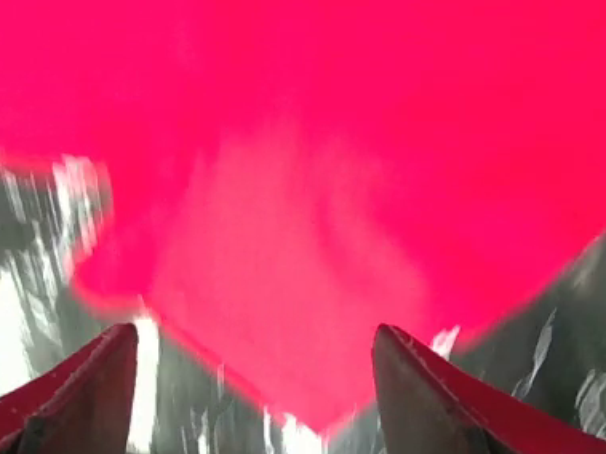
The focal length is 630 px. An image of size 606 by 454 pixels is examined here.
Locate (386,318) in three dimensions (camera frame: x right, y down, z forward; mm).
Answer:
(38, 43, 293)

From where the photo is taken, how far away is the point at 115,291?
12.18 inches

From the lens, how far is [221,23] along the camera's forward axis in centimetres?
24.3

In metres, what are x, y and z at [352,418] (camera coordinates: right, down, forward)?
(0.026, 0.101, 0.329)

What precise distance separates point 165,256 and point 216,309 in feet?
0.123

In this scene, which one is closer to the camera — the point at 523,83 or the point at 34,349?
the point at 523,83

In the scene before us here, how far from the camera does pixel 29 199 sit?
0.296m

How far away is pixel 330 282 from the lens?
0.946ft

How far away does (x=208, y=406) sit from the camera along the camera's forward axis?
0.343m

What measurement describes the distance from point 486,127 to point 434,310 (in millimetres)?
88

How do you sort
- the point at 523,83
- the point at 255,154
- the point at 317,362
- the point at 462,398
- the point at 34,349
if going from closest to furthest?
the point at 462,398, the point at 523,83, the point at 255,154, the point at 317,362, the point at 34,349

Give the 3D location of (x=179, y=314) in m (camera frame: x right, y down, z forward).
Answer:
(-0.063, 0.044, 0.314)

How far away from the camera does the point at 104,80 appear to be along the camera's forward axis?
26.0 centimetres

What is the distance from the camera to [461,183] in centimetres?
25.7

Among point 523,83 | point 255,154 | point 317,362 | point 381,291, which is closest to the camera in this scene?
point 523,83

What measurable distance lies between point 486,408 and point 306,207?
0.604 feet

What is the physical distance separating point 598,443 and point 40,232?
0.281m

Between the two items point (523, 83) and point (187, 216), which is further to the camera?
point (187, 216)

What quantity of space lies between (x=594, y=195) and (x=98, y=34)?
0.208m

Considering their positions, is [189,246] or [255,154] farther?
[189,246]

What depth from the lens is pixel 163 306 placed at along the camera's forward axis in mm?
312

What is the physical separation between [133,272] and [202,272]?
1.37 inches

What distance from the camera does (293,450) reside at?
1.141 ft
